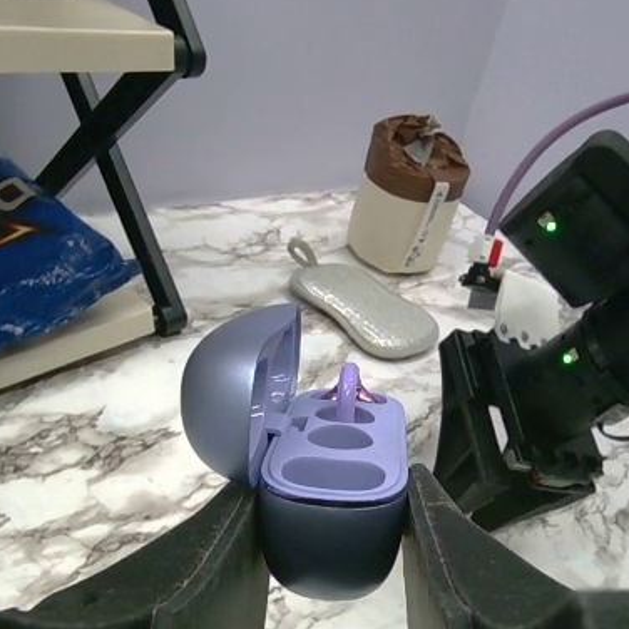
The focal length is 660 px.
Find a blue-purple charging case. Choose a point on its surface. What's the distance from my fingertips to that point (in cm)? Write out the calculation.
Where the fingertips would meet: pixel (337, 480), depth ≈ 14.9 cm
Blue-purple charging case: pixel (330, 477), depth ≈ 12.0 cm
Ahead = object depth - fingertip depth = 12.0 - 14.9 = -2.9 cm
Right of the fingertips ≈ 0.0 cm
Down from the fingertips ≈ -0.4 cm
Distance = √(ahead² + right² + down²) = √((-2.9)² + 0.0² + (-0.4)²) = 2.9 cm
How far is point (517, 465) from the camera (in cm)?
36.0
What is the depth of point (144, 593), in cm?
7.8
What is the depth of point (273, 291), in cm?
63.3
